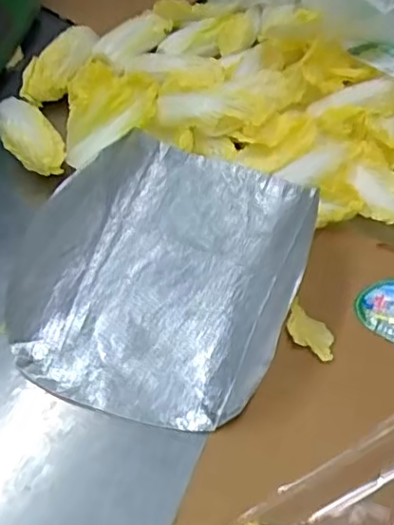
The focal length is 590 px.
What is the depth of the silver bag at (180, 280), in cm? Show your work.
Opposite edges: (196, 156), (109, 414)
Real span ≈ 23.1 cm
Apparent span = sqrt((196 - 109)^2 + (414 - 156)^2) = 272 px
Distance = focal length * real span / apparent span = 590 * 23.1 / 272 = 50.1 cm
